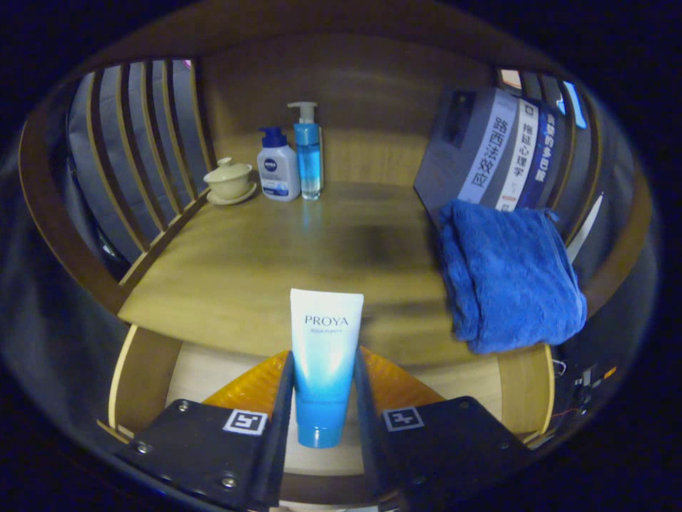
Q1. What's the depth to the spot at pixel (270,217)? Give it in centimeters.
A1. ~33.0 centimeters.

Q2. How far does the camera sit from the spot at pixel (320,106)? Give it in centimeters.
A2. ~31.5 centimeters.

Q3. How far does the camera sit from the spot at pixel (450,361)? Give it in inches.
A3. ~6.7 inches.

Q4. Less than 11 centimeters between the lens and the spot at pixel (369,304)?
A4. No.

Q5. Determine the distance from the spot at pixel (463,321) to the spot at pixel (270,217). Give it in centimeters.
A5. ~29.2 centimeters.

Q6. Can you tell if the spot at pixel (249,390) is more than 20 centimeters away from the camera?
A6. No.

